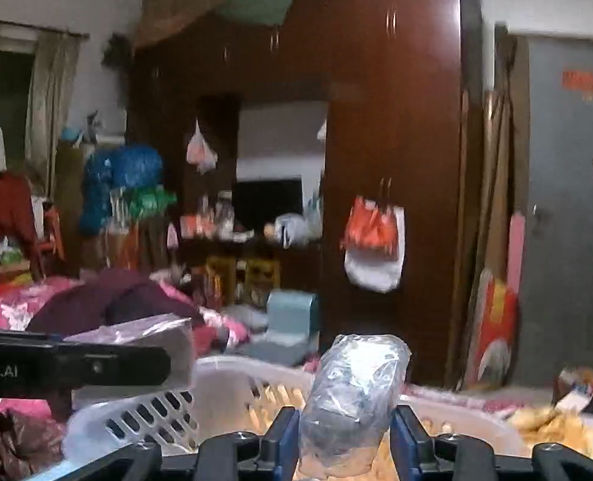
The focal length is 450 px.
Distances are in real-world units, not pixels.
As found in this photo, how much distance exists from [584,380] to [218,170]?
9.547 ft

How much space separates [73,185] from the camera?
3.40 metres

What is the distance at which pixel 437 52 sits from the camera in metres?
2.21

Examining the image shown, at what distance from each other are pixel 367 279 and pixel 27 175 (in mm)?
2915

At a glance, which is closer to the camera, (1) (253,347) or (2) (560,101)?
(1) (253,347)

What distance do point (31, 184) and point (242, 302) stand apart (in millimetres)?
2148

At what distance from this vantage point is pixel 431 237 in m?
2.30

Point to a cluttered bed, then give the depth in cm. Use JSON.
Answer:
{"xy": [49, 306], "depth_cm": 119.4}

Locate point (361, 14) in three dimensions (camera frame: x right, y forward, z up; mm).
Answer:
(345, 2424, 1356)

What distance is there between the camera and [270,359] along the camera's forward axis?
1.47 metres

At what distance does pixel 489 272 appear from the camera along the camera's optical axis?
2.36 meters

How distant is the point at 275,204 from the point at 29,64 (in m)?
2.59

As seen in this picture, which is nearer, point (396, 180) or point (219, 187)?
point (396, 180)

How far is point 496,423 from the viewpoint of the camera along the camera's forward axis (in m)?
0.28

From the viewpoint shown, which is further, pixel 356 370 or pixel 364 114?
pixel 364 114

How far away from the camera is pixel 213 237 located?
3.14 m

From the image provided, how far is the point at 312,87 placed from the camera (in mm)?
2813

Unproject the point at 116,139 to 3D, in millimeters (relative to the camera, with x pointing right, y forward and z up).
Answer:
(-1552, 3622, 905)
